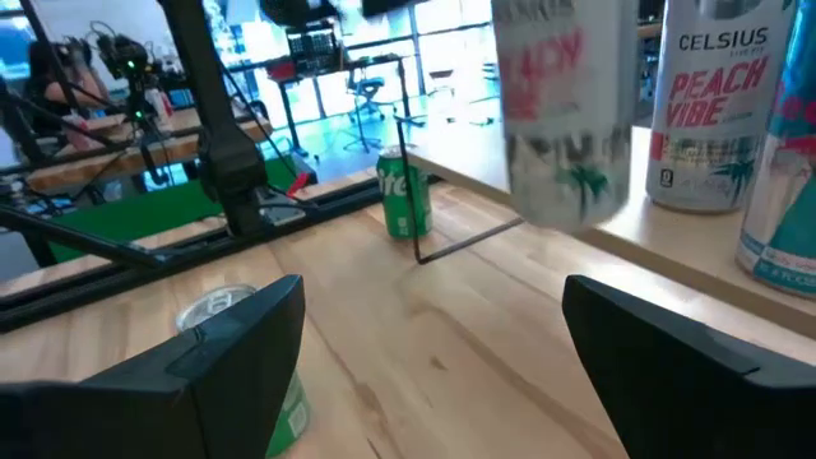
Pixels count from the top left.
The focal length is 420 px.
Q1. Would a rightward swipe starting at the blue-tabbed can at (778, 237), as seen by the camera, head toward the silver-topped can at (565, 38)?
A1. No.

Q2. If you rotated the image a half turn, which side of the blue-tabbed can at (778, 237) would the green can at (389, 165) be on, right or left?
A2. Right.

Q3. Suppose a depth-based mist overlay is applied to the picture. Which of the blue-tabbed can at (778, 237) or the green can at (389, 165) would be hidden more by the mist?
A3. The green can.

Q4. From the camera's point of view, which way should the gripper move to reach the silver-topped can at (565, 38), right or left?
A4. Right.

